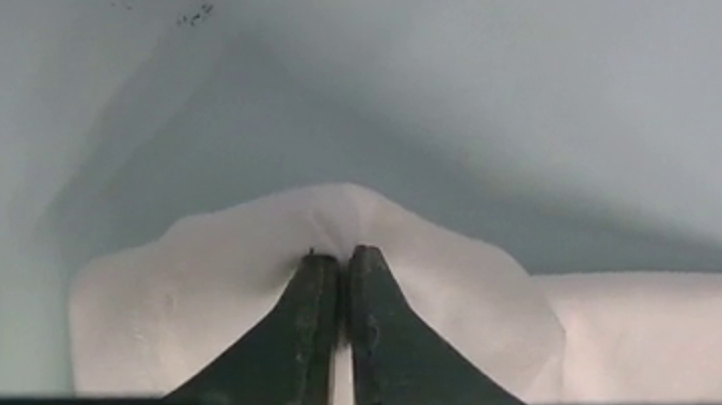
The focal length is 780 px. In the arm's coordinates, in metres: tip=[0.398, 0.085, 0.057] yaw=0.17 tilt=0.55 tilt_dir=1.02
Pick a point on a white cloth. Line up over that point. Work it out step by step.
White cloth: pixel (218, 288)
Going straight down, the gripper lands at: (308, 212)
Error right in the image ≈ -0.020 m
Error up in the image ≈ -0.016 m
Image right, in the arm's axes = (cos(yaw), sin(yaw)) = (cos(0.17), sin(0.17)) = (0.986, 0.169)
Image up, in the arm's axes = (-sin(yaw), cos(yaw)) = (-0.169, 0.986)
Move = error right × image right + error up × image up = -0.020 × (0.986, 0.169) + (-0.016) × (-0.169, 0.986) = (-0.017, -0.019) m
Target = tip + move = (0.398, 0.085) + (-0.017, -0.019) = (0.381, 0.066) m
Distance to move = √((-0.017)² + (-0.019)²) = 0.025 m
Lined up already (within 0.02 m)? 0.025 ≥ 0.02, so no
